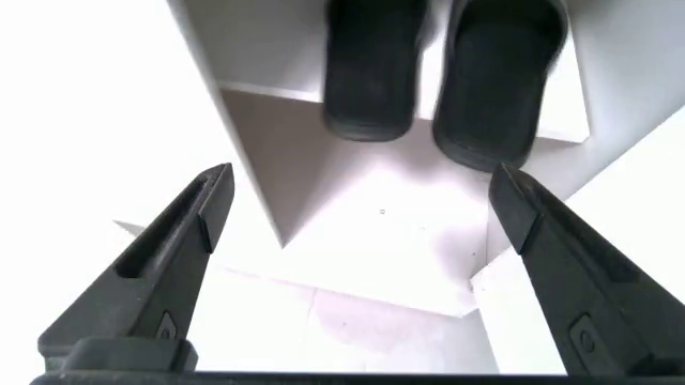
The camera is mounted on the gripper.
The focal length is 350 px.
- I want to know how far pixel (x=314, y=52) is from the camera. Tell me briefly.
- Roughly 0.303m.
- I want to know how far pixel (x=333, y=62) is from the camera. Tell me briefly.
- Roughly 0.292m.
- I want to know how far pixel (x=260, y=365) is from the camera. Tell me briefly.
- Roughly 0.480m.
- I want to know how far pixel (x=283, y=17) is from the camera. Tell me briefly.
- Roughly 0.319m.
- I want to know how far pixel (x=272, y=355) is from the camera. Tell me briefly.
- Roughly 0.469m.
- I want to know how far pixel (x=230, y=351) is from the camera. Tell me briefly.
- Roughly 0.478m.
- what is distance of pixel (x=217, y=351) to the camera
Answer in a sentence.
- I'd estimate 0.482m.
